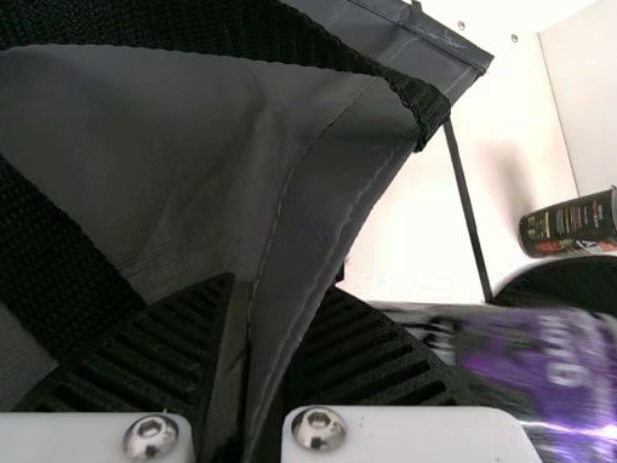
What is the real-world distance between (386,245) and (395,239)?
1.6 cm

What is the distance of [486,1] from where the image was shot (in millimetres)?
641

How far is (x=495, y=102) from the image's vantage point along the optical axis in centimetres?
65.9

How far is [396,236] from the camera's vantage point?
1.620 feet

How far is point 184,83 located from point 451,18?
50.0 centimetres

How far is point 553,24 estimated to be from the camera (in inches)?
29.98

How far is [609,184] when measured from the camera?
72.6cm

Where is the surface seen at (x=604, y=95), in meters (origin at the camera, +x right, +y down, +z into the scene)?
(0.442, -0.204, 0.719)

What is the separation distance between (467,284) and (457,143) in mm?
174

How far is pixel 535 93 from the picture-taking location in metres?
0.73

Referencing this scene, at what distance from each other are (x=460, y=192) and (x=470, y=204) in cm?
2.3

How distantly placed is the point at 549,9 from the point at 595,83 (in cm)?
13.1

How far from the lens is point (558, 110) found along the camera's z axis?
770 millimetres

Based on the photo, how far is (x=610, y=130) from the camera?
2.351ft

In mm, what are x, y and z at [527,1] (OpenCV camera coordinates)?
(304, -319, 669)

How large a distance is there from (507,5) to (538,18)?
9.7 cm

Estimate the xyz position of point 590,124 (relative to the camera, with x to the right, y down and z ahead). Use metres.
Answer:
(0.433, -0.164, 0.736)

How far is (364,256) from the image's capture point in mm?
461
